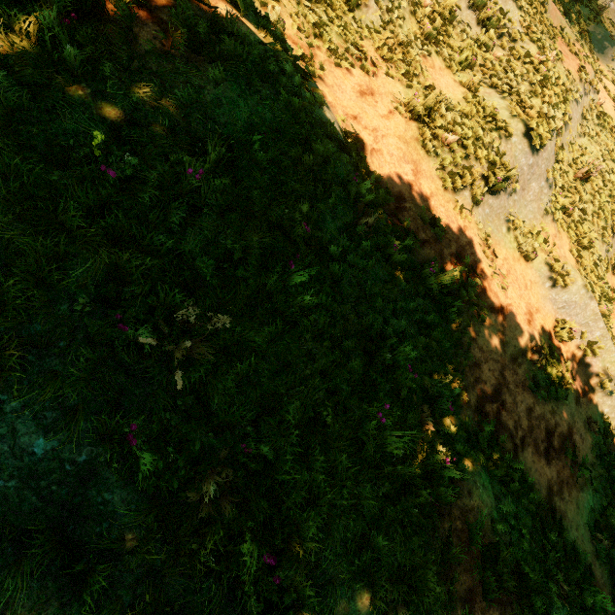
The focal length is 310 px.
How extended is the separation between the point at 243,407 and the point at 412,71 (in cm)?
901

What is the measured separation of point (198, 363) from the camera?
2.61 metres

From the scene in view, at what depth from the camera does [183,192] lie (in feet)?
9.05

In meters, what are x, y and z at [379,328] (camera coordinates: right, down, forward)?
(0.98, 0.29, 4.23)

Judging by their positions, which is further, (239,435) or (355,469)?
(355,469)

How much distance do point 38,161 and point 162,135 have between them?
0.99 m

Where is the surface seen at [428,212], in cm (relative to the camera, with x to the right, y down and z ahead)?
(263, -206, 672)

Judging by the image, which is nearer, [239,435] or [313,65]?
[239,435]

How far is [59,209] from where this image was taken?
7.45ft

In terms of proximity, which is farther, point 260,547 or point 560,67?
point 560,67

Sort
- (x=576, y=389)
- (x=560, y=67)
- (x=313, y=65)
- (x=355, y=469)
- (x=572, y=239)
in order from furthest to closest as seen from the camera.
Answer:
(x=560, y=67) > (x=572, y=239) > (x=576, y=389) > (x=313, y=65) > (x=355, y=469)

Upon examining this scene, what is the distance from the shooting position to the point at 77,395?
2.30m

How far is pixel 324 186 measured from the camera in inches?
164

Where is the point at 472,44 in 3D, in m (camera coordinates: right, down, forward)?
(5.10, -8.13, 9.56)

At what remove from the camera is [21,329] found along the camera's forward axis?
7.22ft

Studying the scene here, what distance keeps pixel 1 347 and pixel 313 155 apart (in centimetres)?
369

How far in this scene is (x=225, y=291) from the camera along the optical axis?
279cm

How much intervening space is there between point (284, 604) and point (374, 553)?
931 millimetres

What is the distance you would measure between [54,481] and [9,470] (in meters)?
0.30

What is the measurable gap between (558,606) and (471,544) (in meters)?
2.35

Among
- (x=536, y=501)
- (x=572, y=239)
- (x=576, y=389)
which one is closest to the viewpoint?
(x=536, y=501)

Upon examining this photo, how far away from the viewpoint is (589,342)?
8.84 m

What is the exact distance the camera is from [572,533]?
599 cm
